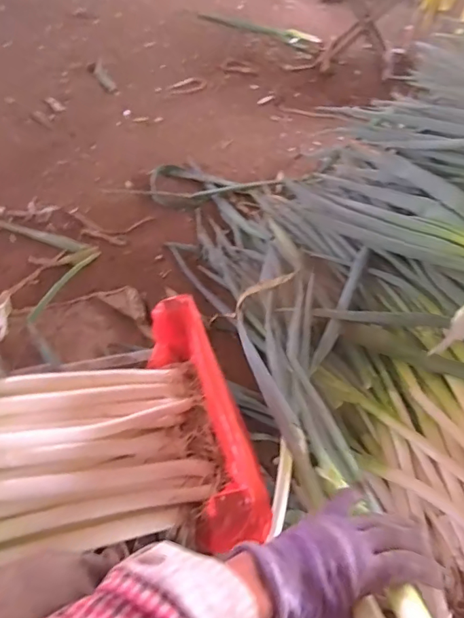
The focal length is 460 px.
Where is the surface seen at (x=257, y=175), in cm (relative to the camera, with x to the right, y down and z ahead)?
(7.4, -40.1, 140.4)

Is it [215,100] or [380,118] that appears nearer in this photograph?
[380,118]

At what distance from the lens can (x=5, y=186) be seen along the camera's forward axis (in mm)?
1376

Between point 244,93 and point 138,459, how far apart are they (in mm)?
1515

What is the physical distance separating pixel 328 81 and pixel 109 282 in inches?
46.71

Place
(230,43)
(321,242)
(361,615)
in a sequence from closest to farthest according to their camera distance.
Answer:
1. (361,615)
2. (321,242)
3. (230,43)

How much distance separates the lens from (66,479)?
0.569 meters

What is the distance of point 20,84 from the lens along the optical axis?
1.654 meters

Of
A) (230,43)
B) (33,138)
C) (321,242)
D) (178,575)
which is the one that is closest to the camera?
(178,575)

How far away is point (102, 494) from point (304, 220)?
77.8 centimetres

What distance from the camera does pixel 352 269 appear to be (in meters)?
0.963

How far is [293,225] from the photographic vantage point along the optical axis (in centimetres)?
110.6

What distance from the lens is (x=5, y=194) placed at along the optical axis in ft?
4.433

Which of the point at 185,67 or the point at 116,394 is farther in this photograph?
the point at 185,67

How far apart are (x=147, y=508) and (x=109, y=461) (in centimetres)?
7.7

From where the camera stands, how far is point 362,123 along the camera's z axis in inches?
43.16

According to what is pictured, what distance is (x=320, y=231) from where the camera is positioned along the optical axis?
1081 mm

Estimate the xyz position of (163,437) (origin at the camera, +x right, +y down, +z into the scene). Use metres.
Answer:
(-0.092, 0.172, 0.609)

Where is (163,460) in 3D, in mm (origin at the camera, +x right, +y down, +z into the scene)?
(-90, 198, 596)

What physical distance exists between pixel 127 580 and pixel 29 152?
1.463m

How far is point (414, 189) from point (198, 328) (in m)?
0.552

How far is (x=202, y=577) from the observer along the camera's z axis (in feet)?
1.119

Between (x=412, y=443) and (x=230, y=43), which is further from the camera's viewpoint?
(x=230, y=43)
